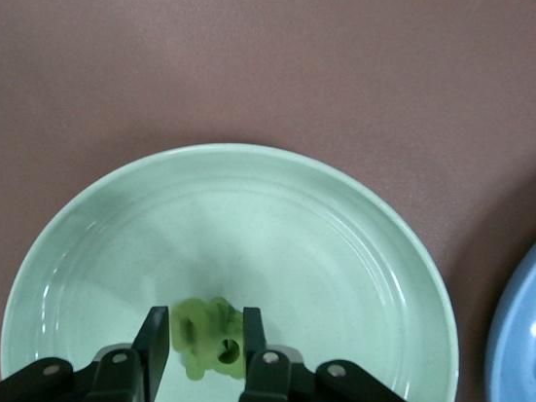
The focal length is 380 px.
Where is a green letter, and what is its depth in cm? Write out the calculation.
Position in the image: (210, 336)
Endpoints: (205, 301), (208, 370)
Span in the image = sqrt((208 - 205)^2 + (370 - 301)^2) = 69 px
Actual span ≈ 3.0 cm
Depth = focal length * actual span / span in the image = 380 * 3.0 / 69 = 16.5 cm
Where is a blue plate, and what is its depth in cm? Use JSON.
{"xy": [518, 345], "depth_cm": 17.4}
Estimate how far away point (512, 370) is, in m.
0.17
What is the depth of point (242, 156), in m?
0.15
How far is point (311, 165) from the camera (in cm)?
14.6
